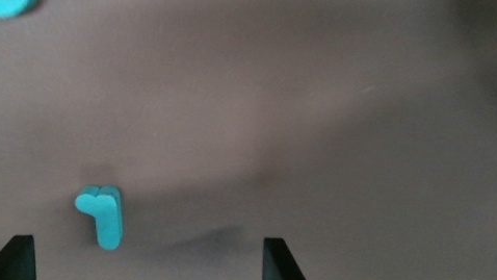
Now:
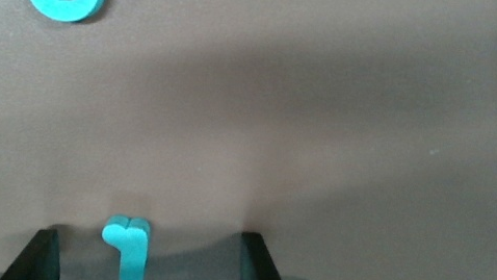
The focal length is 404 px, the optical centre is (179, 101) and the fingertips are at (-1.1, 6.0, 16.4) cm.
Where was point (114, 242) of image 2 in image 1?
[87, 209]
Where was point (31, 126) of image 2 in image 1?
out of view
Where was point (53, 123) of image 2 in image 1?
[15, 111]
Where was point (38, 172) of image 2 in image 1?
[8, 157]
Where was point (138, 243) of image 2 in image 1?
[111, 208]
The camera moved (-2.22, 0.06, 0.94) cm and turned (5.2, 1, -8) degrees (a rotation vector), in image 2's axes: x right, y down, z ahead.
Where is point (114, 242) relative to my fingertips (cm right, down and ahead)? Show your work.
Match in image 1: (87, 209)
Lens distortion: small
Without the rotation = (87, 209) rotated by (-5.2, -1, 8) degrees = (60, 235)
Disparity in x = 60 − 114 = -54 px
Pixels from centre = 60 − 179 = -119 px
Depth = (focal length × move right − pixels from centre × move ahead) / disparity = (404 × (-2.22) − (-119) × 0.94) / (-54) = (-896.88 − (-111.86)) / (-54) = -785.02 / (-54) = 14.5 cm
Right of the camera = (x − centre x) × depth / focal length = (114 − 179) × 14.5 / 404 = -2.3 cm
Down from the camera = (y − centre y) × depth / focal length = (242 − 101) × 14.5 / 404 = 5.1 cm
From the fingertips = (right, down, depth) − fingertips = (-2.3, 5.1, 14.5) − (-1.1, 6.0, 16.4) = (-1.2, -0.9, -1.9) cm
Between the fingers? maybe
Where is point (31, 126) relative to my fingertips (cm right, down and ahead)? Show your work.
Match in image 1: out of view, so can't triangulate
Estimated depth ≈ 14.7 cm
Right of the camera = (x − centre x) × depth / focal length = (31 − 179) × 14.7 / 404 = -5.4 cm
Down from the camera = (y − centre y) × depth / focal length = (126 − 101) × 14.7 / 404 = 0.9 cm
From the fingertips = (right, down, depth) − fingertips = (-5.4, 0.9, 14.7) − (-1.1, 6.0, 16.4) = (-4.3, -5.1, -1.7) cm
Between the fingers? no
